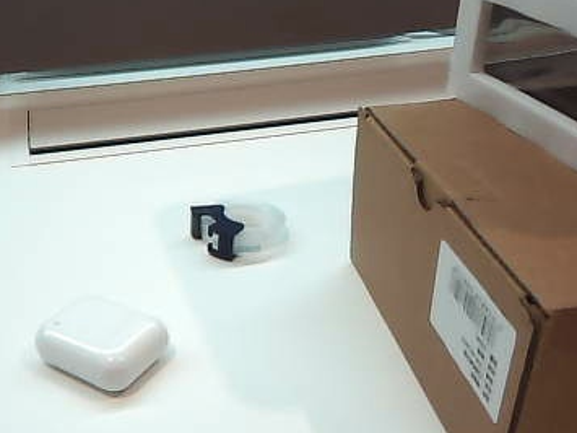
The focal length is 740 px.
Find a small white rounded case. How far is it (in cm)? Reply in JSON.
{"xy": [104, 342], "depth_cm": 31.6}
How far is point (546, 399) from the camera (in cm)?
23.7
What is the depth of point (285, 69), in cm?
67.4
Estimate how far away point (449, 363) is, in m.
0.284
